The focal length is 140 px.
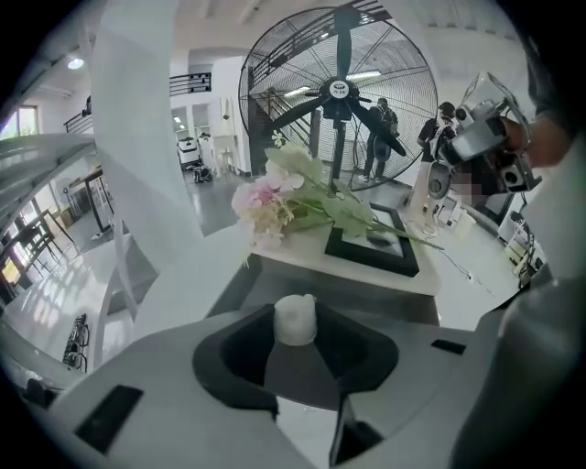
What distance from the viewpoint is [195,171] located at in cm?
204.8

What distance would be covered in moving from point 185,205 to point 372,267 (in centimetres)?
60.8

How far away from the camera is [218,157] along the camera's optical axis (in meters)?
2.13

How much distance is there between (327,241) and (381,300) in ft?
0.36

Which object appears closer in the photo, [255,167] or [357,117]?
[357,117]

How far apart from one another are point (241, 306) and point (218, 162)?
9.140 ft

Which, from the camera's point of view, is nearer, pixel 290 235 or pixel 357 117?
pixel 290 235

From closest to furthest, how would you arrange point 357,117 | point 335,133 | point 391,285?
point 391,285, point 357,117, point 335,133

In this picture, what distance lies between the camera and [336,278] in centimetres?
15.8

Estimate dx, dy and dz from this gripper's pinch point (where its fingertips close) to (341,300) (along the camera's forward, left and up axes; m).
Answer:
(0.062, -0.059, -0.035)

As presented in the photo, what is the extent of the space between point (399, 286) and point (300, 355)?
0.442 feet

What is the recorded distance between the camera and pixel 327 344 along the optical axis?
0.08 m

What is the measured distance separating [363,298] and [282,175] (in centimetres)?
18.7

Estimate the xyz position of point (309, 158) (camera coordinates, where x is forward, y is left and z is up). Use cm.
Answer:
(14.5, -1.9, 8.9)

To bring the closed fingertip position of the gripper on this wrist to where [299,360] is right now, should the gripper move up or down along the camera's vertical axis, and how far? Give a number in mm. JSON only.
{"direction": "down", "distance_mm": 86}

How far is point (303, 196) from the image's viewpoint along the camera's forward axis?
0.16 meters

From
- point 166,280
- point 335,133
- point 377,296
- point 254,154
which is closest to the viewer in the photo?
point 377,296

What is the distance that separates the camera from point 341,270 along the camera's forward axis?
0.14 m

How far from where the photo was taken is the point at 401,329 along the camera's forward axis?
0.13m

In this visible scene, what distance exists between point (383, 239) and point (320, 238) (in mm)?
86

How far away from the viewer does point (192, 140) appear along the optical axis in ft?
10.21

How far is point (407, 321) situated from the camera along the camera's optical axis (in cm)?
13.4

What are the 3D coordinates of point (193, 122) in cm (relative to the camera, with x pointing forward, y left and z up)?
(284.4, 290.2, 333.6)

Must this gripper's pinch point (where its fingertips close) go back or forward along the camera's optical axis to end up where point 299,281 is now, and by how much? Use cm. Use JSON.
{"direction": "forward", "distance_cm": 8.4}

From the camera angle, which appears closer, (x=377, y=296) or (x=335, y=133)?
(x=377, y=296)

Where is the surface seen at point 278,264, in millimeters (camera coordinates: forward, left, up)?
(195, 20, -41)

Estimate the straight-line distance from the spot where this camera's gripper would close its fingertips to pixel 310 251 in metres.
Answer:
0.06
